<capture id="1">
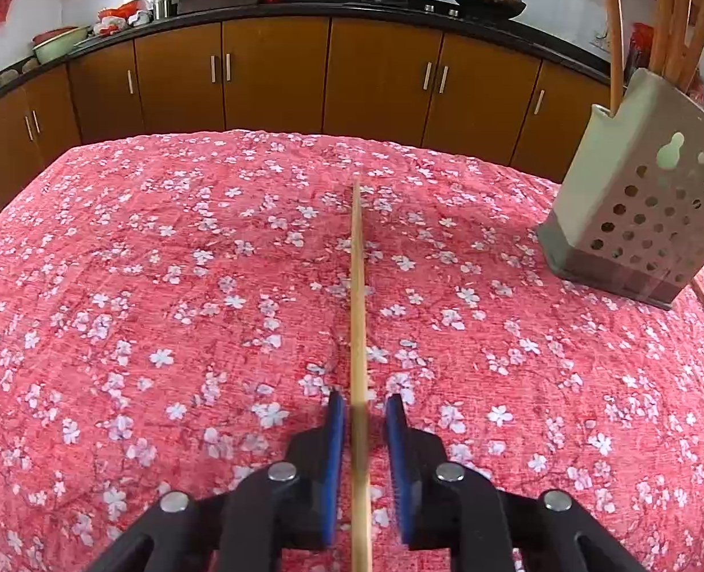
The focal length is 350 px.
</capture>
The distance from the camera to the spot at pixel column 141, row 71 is thirty-nine inches.
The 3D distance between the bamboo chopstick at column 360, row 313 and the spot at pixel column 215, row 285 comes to three inches.
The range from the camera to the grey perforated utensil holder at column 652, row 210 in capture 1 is six inches.
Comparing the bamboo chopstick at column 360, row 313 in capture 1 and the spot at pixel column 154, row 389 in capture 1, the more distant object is the bamboo chopstick at column 360, row 313 in capture 1.
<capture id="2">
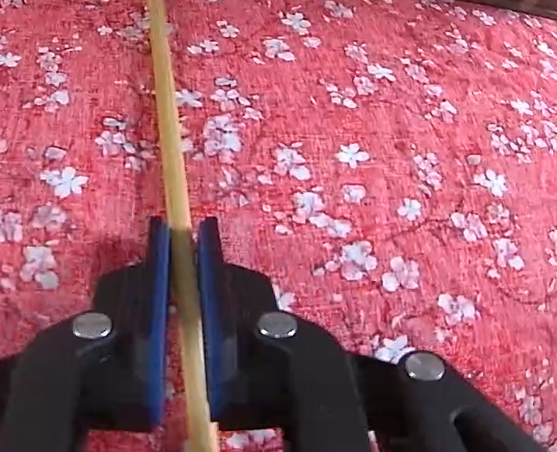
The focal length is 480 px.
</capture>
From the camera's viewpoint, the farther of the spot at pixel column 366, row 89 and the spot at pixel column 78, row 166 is the spot at pixel column 366, row 89.
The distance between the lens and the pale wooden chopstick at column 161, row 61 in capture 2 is six inches.
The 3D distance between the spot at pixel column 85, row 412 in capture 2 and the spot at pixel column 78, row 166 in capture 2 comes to three inches.
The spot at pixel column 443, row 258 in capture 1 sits eight inches from the camera.
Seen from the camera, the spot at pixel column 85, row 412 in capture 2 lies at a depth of three inches.
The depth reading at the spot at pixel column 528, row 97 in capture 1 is forty-two inches.
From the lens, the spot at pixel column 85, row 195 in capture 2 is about five inches away.
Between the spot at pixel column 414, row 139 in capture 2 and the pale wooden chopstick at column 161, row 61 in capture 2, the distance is four inches.
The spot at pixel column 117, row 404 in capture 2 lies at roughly three inches from the camera.
